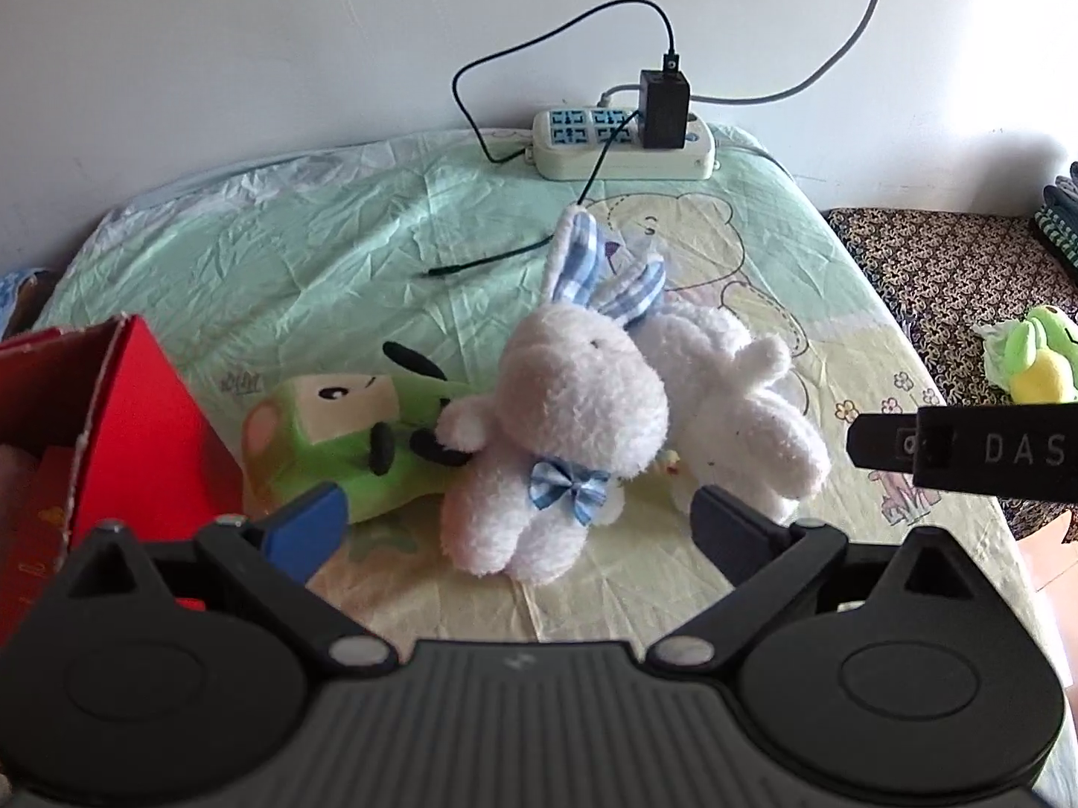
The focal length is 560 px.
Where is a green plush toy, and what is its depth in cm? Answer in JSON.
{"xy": [352, 449], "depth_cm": 22.5}
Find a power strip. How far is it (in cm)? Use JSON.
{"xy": [624, 147], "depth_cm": 46.3}
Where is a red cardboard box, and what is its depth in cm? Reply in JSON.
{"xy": [136, 404], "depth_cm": 18.2}
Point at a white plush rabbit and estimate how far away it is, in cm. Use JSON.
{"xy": [568, 434], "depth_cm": 20.2}
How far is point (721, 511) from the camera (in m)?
0.117
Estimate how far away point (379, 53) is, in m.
0.477
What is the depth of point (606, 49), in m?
0.505
